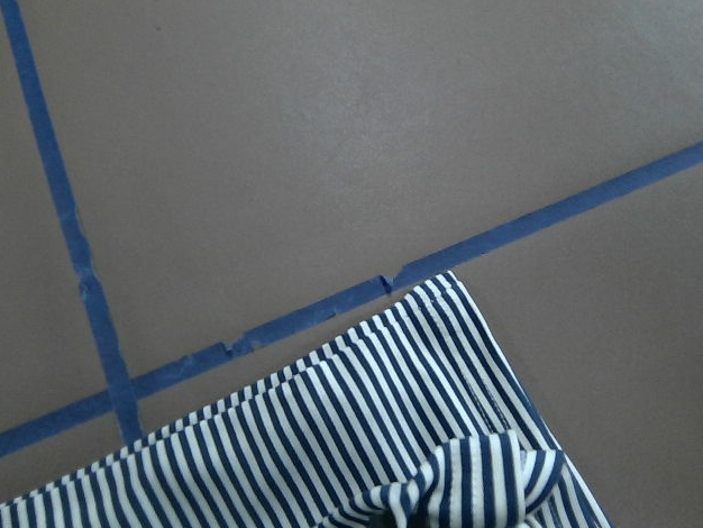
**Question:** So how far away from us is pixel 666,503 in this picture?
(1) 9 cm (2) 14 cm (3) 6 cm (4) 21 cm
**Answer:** 4

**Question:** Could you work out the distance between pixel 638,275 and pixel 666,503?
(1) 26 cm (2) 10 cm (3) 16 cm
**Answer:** 2

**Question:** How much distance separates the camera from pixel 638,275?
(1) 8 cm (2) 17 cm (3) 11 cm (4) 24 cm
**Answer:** 4

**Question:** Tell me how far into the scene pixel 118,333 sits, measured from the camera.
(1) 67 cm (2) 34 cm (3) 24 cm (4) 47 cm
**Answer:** 3

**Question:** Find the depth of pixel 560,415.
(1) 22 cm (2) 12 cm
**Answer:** 1

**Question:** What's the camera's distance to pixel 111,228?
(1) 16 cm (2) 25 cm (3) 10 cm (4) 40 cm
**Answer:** 2

